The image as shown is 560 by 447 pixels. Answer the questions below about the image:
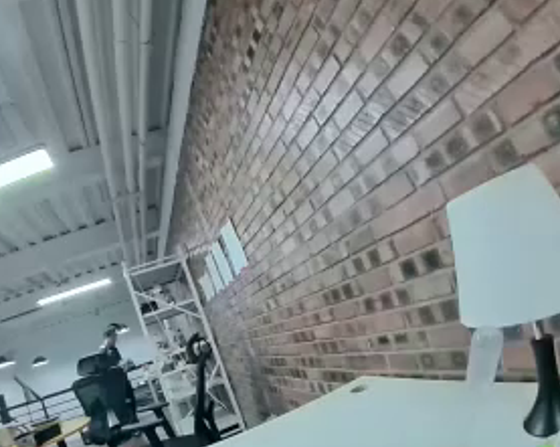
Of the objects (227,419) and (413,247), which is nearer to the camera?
(413,247)

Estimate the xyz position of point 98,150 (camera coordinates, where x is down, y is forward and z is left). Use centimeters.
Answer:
(-74.8, 249.4, 159.2)

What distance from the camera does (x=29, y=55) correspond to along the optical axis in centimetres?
143.4

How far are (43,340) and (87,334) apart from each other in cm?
63.8

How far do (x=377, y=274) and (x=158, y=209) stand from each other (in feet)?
11.146

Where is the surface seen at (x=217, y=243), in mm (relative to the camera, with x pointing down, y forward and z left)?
(127, 2018, 411)

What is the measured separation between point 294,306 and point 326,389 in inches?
15.12

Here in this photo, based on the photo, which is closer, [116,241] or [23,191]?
[23,191]

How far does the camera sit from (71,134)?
221.3 cm

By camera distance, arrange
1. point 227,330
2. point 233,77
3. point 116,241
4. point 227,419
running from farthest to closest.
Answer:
point 116,241
point 227,419
point 227,330
point 233,77

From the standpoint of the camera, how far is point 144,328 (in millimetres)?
2543

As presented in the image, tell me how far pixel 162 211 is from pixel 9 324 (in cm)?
262.6

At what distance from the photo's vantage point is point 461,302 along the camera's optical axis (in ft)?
1.424

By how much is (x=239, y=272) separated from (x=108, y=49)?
1.448 metres

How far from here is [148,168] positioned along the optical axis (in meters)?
2.809

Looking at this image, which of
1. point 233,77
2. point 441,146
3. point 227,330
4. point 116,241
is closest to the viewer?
point 441,146

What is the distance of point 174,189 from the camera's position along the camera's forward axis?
2.676 meters

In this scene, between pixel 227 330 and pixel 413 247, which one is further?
pixel 227 330

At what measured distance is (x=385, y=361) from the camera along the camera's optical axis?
89.0cm

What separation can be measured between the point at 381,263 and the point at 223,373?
226.6 centimetres

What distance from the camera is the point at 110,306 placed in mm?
3437

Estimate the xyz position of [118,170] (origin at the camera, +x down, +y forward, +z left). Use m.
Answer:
(-0.524, 2.468, 1.374)

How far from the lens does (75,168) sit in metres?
2.348
